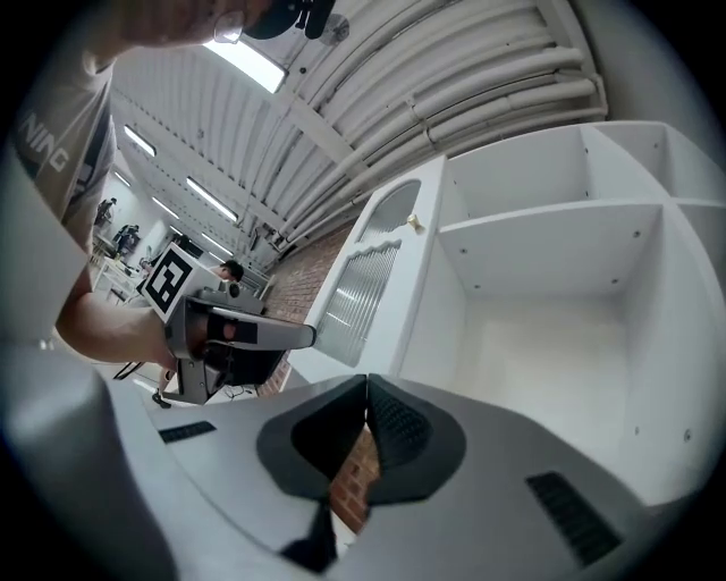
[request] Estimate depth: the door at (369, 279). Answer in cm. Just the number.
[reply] 34.1
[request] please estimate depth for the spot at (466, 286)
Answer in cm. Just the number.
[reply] 37.8
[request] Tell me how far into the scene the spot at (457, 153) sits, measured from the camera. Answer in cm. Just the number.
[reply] 78.9
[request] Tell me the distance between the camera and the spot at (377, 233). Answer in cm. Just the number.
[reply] 41.7
